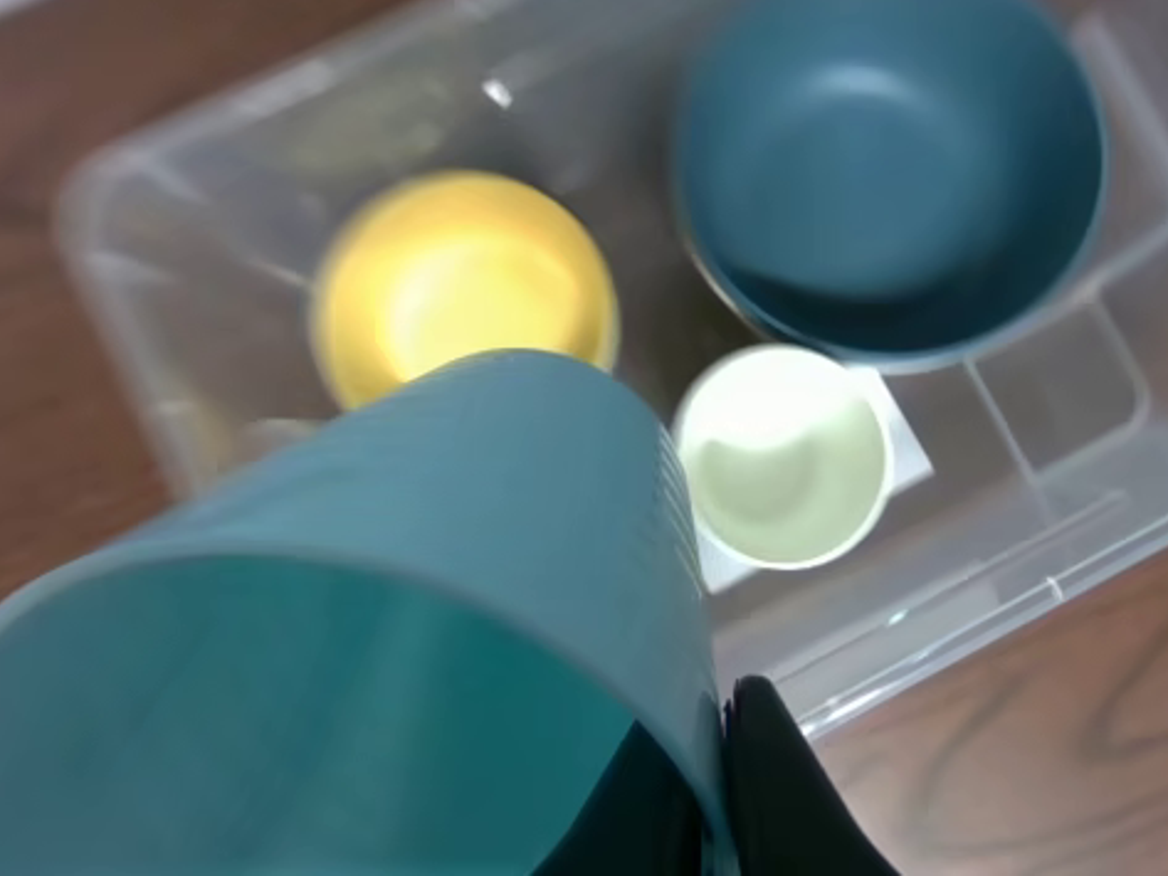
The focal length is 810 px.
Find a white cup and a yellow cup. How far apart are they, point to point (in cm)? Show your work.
White cup: pixel (781, 430), depth ≈ 35.0 cm
Yellow cup: pixel (463, 272), depth ≈ 37.2 cm
Difference in the image plane ≈ 16.3 cm
Depth difference = 37.2 − 35.0 = 2.2 cm
Total distance = √(difference in the image plane² + depth difference²) = √(16.3² + 2.2²) = 16.4 cm
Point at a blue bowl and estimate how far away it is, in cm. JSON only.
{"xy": [892, 139], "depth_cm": 36.7}
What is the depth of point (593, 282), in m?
0.34
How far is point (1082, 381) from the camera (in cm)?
39.7
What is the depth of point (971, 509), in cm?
39.0
